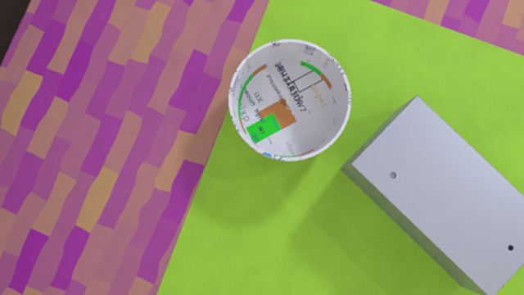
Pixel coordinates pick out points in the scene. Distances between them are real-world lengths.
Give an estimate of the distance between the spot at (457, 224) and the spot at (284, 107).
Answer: approx. 18.7 centimetres
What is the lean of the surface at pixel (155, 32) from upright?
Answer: approx. 90°
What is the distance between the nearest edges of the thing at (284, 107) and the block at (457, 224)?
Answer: approx. 2.2 centimetres
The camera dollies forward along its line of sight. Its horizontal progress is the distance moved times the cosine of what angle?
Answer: approx. 85°
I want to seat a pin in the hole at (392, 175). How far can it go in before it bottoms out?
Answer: approx. 0.4 centimetres
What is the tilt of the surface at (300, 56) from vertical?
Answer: approx. 7°
